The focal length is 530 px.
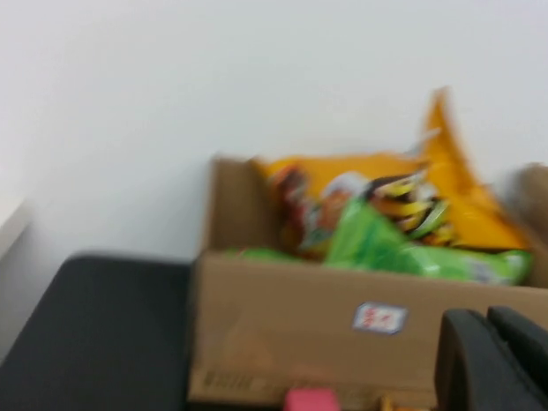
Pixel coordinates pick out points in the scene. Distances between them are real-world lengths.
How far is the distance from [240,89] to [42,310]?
294 millimetres

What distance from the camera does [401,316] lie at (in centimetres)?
40.6

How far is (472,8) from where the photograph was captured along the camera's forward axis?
0.534 meters

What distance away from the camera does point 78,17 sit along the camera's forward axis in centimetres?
51.8

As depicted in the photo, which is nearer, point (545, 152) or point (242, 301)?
point (242, 301)

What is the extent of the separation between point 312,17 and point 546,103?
269 mm

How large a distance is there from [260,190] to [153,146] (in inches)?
4.90

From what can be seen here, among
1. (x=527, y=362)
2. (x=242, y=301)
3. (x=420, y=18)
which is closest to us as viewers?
(x=527, y=362)

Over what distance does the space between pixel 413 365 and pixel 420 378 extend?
17mm

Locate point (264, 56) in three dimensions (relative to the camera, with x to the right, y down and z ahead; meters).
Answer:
(-0.010, -0.151, 0.542)

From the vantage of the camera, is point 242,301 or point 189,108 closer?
point 242,301

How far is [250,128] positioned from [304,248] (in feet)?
0.474

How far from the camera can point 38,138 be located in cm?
57.1

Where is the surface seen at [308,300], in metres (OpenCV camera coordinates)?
(0.025, 0.070, 0.393)

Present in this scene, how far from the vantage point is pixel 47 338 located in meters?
0.482

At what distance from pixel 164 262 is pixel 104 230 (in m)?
0.078

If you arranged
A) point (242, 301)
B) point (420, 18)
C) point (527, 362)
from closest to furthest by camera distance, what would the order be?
point (527, 362) → point (242, 301) → point (420, 18)

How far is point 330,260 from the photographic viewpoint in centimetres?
45.7

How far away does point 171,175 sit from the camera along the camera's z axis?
23.41 inches

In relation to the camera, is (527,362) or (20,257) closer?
(527,362)

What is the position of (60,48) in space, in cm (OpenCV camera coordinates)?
(-21.0, -15.5, 53.0)

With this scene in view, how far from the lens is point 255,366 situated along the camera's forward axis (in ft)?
1.396

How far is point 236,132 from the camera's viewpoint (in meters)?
0.575
